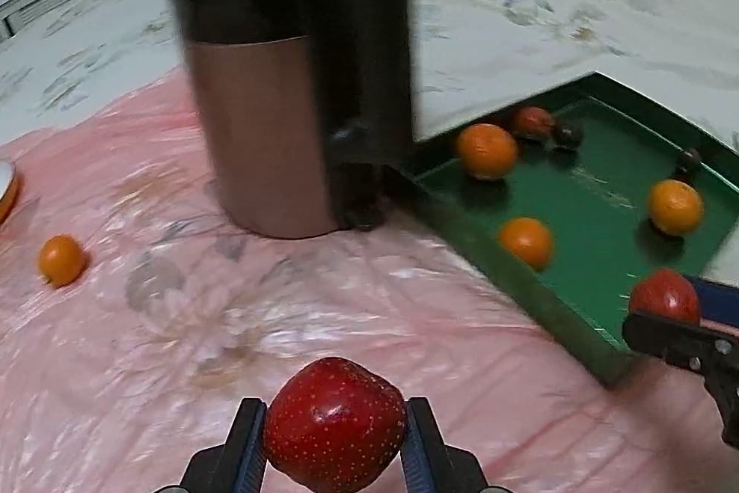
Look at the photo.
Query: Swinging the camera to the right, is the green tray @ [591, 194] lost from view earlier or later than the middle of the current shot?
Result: Later
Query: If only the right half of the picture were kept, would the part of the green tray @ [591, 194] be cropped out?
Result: No
